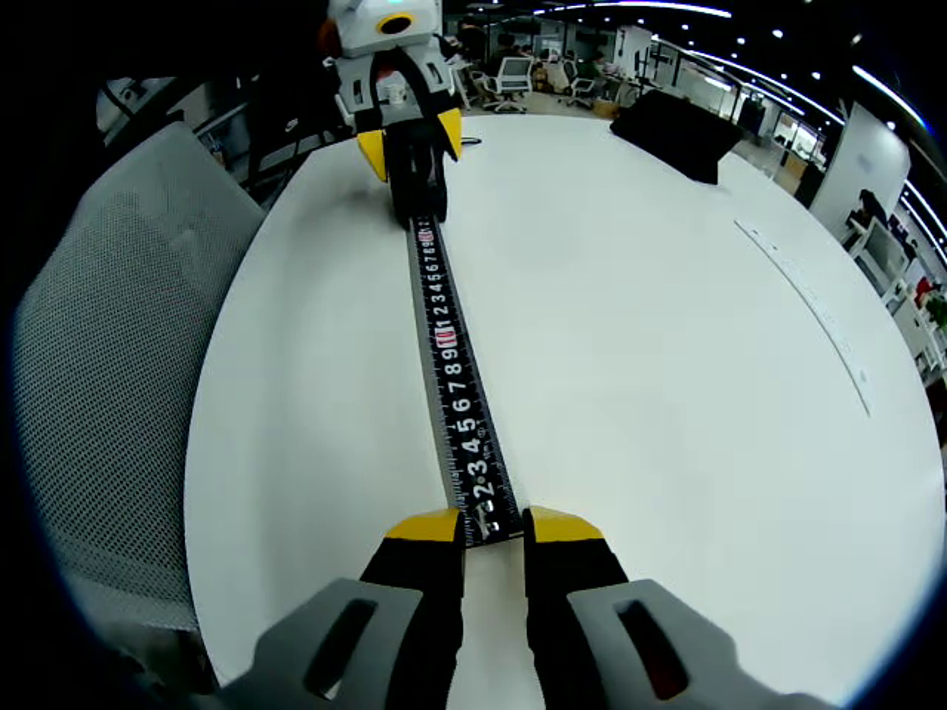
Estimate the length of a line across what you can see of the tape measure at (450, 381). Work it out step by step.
Physical size: about 2.7 cm
Endpoints: (427, 388), (478, 373)
Size in the image = sqrt((478 - 427)^2 + (388 - 373)^2) = 53 px
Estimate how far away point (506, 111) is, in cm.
298.0
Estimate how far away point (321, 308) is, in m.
0.195
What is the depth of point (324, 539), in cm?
11.6
